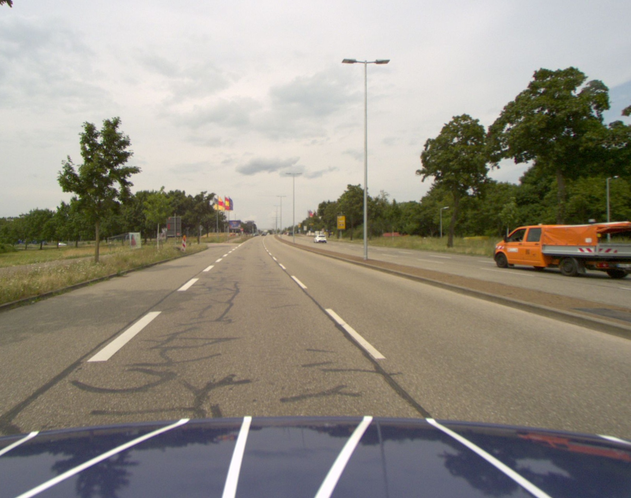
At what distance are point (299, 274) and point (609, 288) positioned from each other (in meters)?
9.52

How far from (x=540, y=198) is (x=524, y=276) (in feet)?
157

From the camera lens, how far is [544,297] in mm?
8955

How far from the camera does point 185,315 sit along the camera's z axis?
7.29 meters

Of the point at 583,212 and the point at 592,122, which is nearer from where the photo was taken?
the point at 592,122

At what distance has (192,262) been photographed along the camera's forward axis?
22.4m

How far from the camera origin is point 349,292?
1033 centimetres

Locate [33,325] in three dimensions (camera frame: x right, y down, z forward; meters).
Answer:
(-5.73, 1.56, 6.29)

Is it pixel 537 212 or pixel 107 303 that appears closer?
pixel 107 303

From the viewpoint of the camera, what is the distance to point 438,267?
18.1 m

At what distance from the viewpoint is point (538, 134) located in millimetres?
22482

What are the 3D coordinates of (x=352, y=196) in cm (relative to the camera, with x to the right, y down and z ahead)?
(524, -874, 6067)

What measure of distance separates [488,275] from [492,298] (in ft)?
23.0

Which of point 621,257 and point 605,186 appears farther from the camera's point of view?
point 605,186

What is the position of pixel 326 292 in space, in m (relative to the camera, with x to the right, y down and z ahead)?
(0.19, 1.23, 10.34)

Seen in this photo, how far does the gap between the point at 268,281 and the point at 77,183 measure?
996 cm

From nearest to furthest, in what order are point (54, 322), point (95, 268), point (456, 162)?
1. point (54, 322)
2. point (95, 268)
3. point (456, 162)

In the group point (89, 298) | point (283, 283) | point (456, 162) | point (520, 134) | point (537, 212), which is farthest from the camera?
point (537, 212)

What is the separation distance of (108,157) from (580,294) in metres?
17.7

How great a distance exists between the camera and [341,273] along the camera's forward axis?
1497 cm

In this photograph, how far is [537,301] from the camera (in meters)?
8.57

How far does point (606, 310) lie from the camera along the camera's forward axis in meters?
8.60

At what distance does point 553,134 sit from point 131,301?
2480 cm
